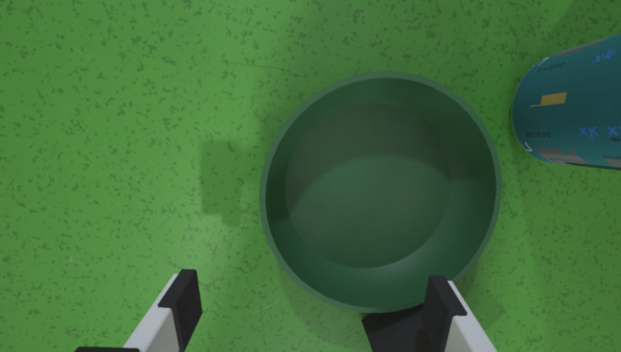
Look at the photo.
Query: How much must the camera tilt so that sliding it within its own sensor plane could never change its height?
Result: approximately 9°
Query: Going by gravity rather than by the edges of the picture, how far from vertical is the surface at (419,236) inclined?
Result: approximately 90°
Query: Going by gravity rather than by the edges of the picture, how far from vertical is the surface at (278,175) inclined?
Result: approximately 30°
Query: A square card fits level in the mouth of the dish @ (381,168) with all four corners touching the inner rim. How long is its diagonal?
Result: approximately 120 millimeters
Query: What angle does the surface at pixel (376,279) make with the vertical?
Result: approximately 29°
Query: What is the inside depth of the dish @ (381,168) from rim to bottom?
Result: approximately 28 millimeters
